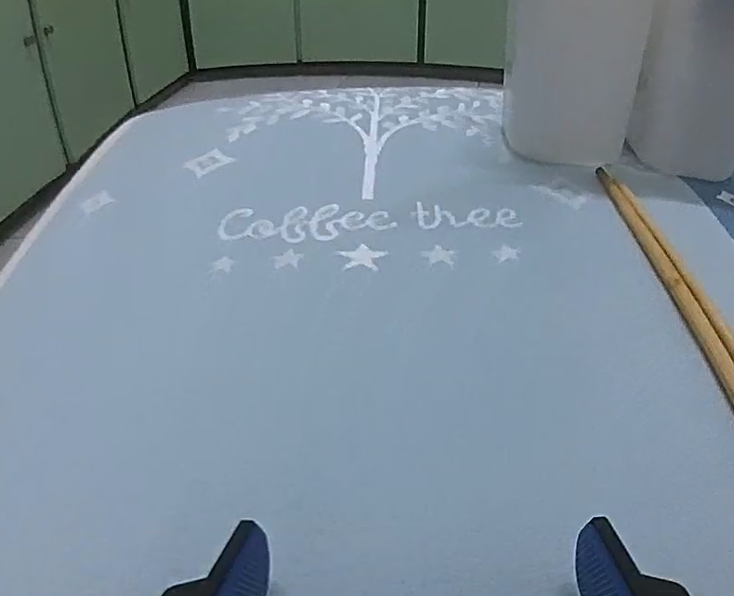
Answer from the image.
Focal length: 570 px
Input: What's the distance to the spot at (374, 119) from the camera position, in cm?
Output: 34.0
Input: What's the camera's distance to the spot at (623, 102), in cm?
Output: 26.8
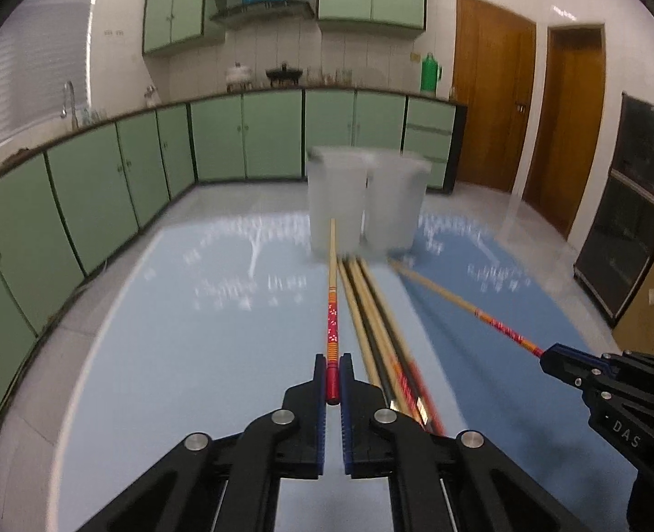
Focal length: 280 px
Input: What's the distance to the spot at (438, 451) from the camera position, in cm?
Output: 6.2
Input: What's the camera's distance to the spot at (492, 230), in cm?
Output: 165.6
